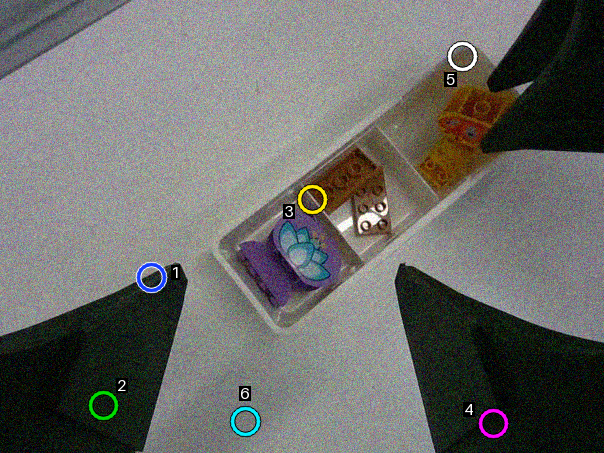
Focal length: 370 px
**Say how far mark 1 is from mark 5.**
Just about 12.6in.

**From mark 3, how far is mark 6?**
Looks like 8.0in.

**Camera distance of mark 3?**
Looks like 12.2in.

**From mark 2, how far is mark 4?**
I get 3.5in.

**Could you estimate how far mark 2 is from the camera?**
Around 3.6in.

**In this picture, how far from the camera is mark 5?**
It's about 12.7in away.

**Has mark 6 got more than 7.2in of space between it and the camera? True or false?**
True.

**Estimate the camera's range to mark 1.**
Estimated at 5.1in.

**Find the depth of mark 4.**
About 2.9in.

